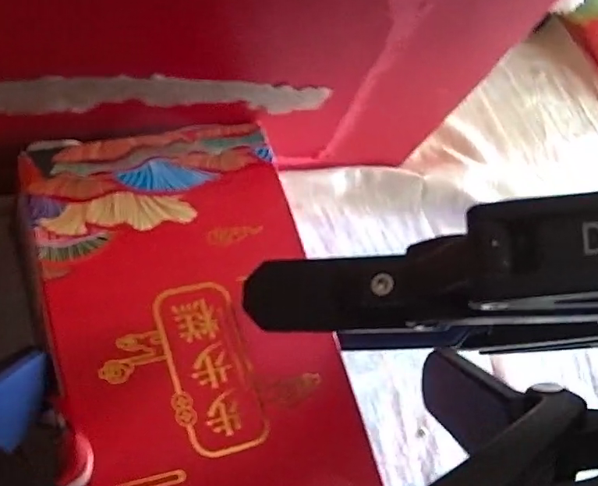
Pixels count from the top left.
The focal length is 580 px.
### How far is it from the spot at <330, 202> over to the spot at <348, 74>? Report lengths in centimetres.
~7.2 cm

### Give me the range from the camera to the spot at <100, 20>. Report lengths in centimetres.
About 12.6 cm.

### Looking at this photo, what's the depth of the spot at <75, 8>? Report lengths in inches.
It's roughly 4.7 in from the lens.

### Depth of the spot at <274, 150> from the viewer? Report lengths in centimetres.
About 21.5 cm.

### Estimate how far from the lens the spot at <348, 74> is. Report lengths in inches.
Around 7.1 in.

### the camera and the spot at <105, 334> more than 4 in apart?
yes

